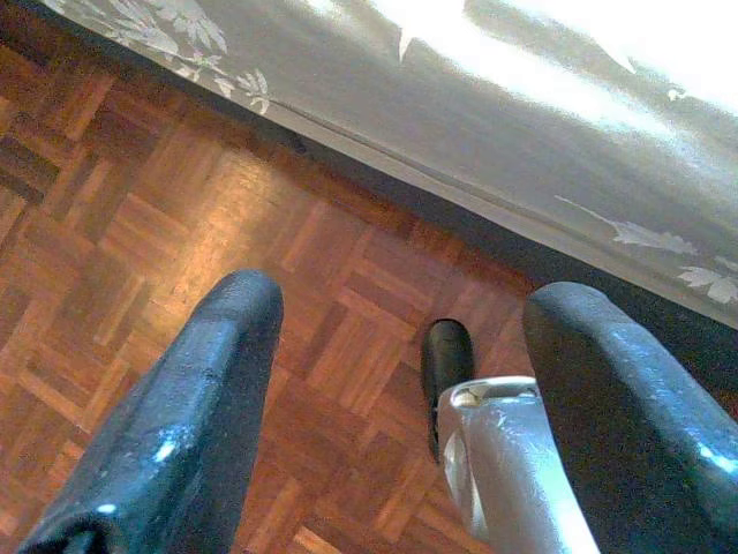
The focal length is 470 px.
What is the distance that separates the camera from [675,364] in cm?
6.8

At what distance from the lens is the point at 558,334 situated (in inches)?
3.51

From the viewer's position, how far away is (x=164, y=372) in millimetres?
63

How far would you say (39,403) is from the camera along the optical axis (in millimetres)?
743

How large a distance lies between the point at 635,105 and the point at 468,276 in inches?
16.91

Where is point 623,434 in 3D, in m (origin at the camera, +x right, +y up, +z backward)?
(0.037, -0.023, -0.067)

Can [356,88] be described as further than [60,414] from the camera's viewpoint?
No

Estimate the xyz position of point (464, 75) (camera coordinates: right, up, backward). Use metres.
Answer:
(0.056, 0.122, -0.278)

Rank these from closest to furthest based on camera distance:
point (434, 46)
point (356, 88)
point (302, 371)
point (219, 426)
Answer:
point (219, 426) < point (434, 46) < point (356, 88) < point (302, 371)

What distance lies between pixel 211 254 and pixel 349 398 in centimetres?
30.6

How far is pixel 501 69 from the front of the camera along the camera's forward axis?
270 millimetres

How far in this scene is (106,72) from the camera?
75.9cm

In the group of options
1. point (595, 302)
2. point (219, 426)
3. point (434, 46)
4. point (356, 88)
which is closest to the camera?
point (219, 426)

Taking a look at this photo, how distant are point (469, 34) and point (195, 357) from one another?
26.9 cm

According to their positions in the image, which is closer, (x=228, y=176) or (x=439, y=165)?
(x=439, y=165)

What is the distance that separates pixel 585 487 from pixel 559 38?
0.252 meters

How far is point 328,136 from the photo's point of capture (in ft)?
1.499

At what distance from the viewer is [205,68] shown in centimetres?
47.0

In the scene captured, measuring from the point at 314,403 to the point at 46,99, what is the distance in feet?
2.233

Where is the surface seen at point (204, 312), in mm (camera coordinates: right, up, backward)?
(-28, -6, -78)

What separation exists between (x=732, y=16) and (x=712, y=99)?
0.043 meters

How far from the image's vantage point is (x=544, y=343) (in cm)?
9.6
